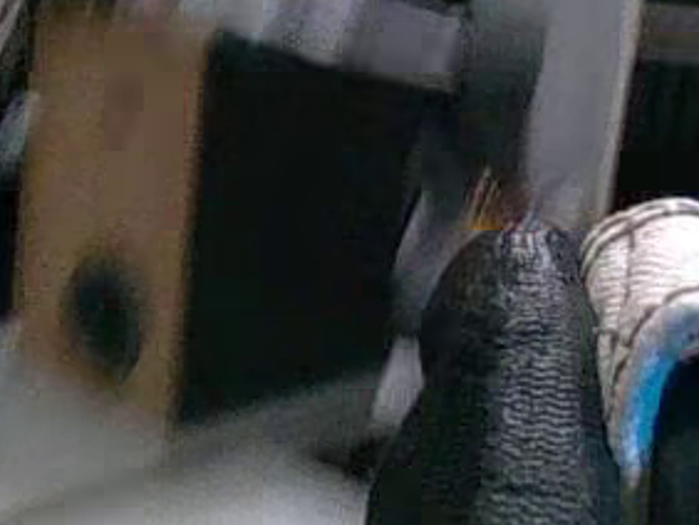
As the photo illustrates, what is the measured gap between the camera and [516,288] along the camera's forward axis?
7.3 centimetres

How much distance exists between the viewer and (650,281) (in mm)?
71

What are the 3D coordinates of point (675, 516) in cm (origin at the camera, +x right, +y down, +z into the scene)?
(1.9, 1.5, 5.9)

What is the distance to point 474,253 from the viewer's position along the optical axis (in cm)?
8.1

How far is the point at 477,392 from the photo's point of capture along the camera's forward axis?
0.07 m

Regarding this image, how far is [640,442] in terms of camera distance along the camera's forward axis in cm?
6.6

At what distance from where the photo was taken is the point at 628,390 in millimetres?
67

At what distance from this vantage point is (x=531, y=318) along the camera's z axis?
7.0 cm

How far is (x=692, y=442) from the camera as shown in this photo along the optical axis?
6.2 cm

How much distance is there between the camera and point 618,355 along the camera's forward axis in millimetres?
69
